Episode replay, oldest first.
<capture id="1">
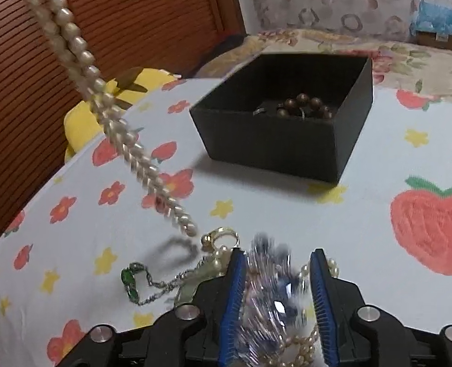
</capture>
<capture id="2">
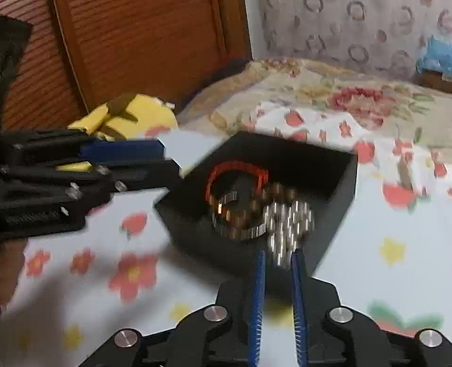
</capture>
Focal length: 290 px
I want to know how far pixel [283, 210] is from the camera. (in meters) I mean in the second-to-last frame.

~0.21 m

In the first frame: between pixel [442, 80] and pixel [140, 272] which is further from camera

Pixel [442, 80]

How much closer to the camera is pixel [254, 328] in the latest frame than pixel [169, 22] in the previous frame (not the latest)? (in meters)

0.97 m

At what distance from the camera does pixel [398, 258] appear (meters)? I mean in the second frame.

~0.20 m

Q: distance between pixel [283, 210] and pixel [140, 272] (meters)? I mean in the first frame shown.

~0.12 m

